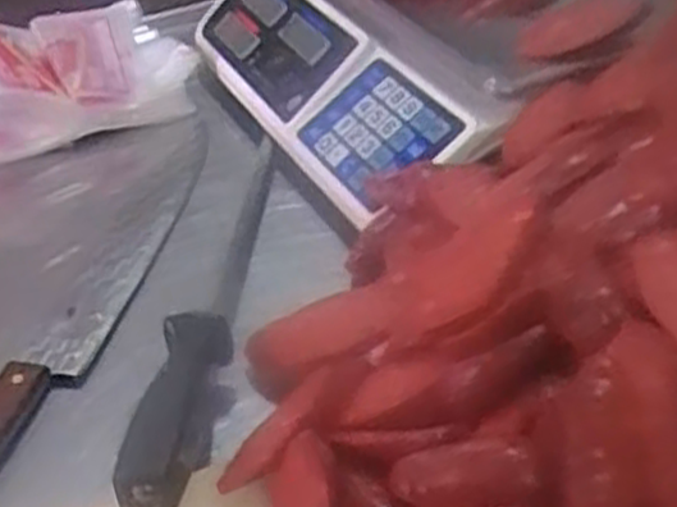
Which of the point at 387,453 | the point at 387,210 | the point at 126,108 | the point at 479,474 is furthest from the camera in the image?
the point at 126,108

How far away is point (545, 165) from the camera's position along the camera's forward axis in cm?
53.6

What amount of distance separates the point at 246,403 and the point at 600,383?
0.216 metres

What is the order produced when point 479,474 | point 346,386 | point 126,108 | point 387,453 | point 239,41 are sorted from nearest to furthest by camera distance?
point 479,474 → point 387,453 → point 346,386 → point 126,108 → point 239,41

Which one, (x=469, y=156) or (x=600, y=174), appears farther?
(x=469, y=156)

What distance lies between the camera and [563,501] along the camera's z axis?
0.377m

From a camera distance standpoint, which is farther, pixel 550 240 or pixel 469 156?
pixel 469 156

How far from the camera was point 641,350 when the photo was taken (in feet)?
1.324

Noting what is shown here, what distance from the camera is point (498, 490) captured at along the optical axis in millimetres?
401

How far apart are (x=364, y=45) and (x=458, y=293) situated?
29.6cm

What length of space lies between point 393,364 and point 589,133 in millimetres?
171

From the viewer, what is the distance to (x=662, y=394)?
0.393 metres

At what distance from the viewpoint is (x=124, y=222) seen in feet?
2.296

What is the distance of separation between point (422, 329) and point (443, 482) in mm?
103

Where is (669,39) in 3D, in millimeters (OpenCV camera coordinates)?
(193, -125, 595)

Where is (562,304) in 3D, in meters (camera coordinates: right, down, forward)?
(0.097, 0.022, 0.441)

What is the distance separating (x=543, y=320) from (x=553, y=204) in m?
0.085

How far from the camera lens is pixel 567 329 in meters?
0.435

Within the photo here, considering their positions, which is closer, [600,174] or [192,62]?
[600,174]

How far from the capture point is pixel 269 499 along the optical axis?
0.447 metres

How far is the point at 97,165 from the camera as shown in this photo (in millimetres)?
757

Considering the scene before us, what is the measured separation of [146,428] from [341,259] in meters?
0.196

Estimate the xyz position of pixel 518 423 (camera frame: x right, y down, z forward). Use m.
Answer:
(0.075, 0.071, 0.420)
